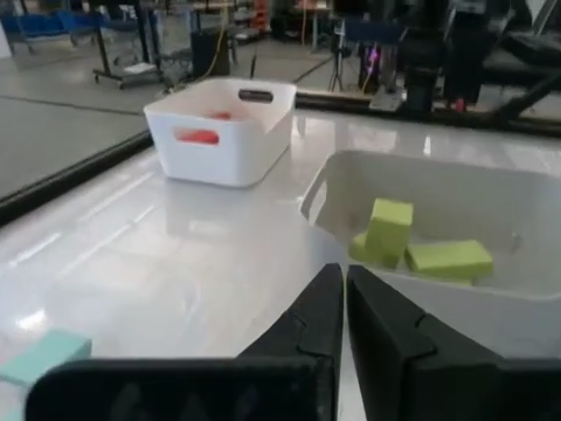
Looking at this picture, how long is the yellow-green block at pixel 389,229?
Options: 64mm | 94mm | 44mm | 30mm
Answer:
44mm
the depth at the yellow-green block at pixel 389,229?
Options: 572mm | 285mm
Answer:
285mm
Tell me how wide the yellow-green block at pixel 389,229 is.
Options: 63mm | 30mm
Answer:
30mm
